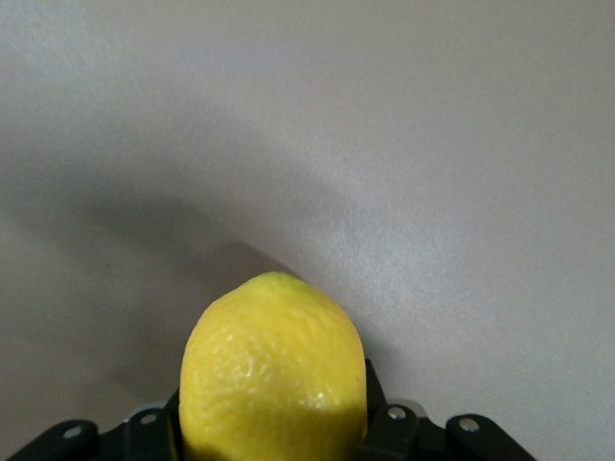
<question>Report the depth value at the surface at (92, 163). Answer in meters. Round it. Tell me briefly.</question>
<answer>The surface at (92, 163) is at a depth of 0.15m.</answer>
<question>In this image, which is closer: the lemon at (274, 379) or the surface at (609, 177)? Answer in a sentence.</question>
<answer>Between the lemon at (274, 379) and the surface at (609, 177), the one that comes first in depth is the lemon at (274, 379).</answer>
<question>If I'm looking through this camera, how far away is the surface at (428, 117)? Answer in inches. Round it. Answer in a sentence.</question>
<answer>From where the picture was taken, the surface at (428, 117) is about 6in away.</answer>
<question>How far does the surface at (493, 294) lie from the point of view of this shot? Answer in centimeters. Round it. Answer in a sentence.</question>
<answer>From where the picture was taken, the surface at (493, 294) is about 16cm away.</answer>
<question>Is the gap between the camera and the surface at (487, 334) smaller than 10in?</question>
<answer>yes</answer>
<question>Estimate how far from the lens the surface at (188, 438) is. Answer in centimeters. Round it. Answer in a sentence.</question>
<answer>The camera sees the surface at (188, 438) at a depth of 11cm.</answer>
